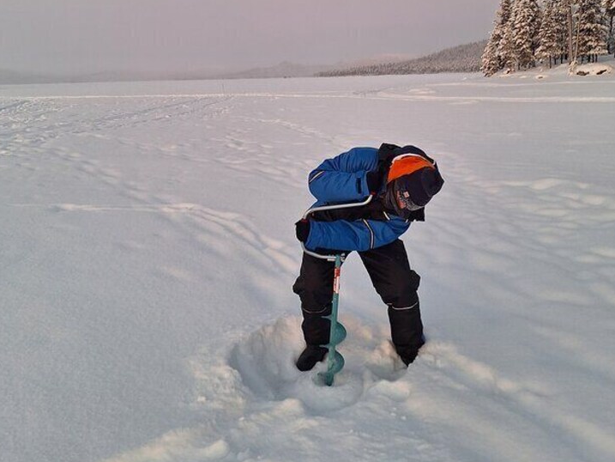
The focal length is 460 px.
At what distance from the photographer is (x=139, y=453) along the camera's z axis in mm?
1998

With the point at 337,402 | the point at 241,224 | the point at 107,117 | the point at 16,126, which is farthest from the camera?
the point at 107,117

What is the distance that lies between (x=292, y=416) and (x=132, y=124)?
14.6 meters

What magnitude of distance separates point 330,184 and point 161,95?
31.8 meters

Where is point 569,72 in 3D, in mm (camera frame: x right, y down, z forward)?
(19343, -11706, 33846)

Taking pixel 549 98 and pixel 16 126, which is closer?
pixel 16 126

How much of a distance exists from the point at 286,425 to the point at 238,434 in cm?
22

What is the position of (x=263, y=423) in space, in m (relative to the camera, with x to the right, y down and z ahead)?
(-0.21, 0.91, 2.16)

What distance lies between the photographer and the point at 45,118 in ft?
54.8

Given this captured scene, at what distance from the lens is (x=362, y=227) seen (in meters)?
2.50

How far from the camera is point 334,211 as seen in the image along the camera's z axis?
8.23ft

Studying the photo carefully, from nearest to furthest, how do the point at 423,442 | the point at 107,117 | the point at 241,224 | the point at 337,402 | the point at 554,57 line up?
the point at 423,442, the point at 337,402, the point at 241,224, the point at 107,117, the point at 554,57

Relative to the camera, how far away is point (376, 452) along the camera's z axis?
196 cm

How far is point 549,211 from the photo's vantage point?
5298 mm

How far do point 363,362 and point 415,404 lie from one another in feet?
1.87

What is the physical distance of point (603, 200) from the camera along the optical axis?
17.8 feet

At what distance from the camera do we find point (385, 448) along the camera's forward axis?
1.98 meters

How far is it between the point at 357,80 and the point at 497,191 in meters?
59.7

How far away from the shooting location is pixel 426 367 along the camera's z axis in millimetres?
2524

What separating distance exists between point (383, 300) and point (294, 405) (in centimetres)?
80

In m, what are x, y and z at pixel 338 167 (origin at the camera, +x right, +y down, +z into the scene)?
(0.17, -0.36, 2.54)

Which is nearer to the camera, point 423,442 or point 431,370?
point 423,442
